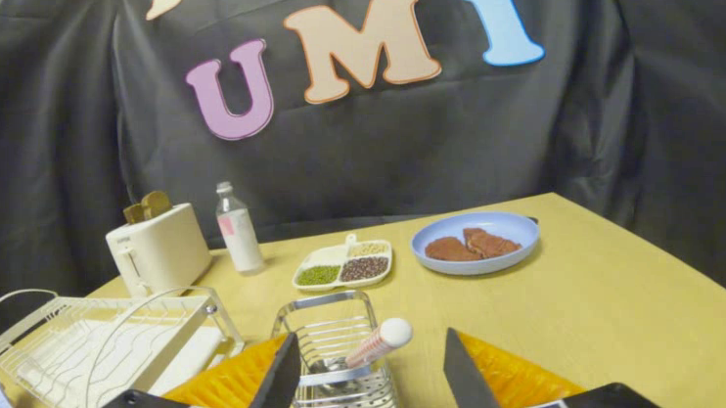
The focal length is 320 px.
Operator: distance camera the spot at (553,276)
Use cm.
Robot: Estimated at 34.5 centimeters.
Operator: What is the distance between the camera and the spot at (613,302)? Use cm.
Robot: That's 25.2 centimeters.
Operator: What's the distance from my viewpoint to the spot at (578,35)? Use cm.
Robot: Looks like 57.8 centimeters.
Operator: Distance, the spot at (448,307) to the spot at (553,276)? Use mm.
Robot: Looks like 146 millimeters.
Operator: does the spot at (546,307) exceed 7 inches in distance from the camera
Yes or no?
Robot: Yes.
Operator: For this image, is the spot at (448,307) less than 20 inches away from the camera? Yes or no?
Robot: Yes.
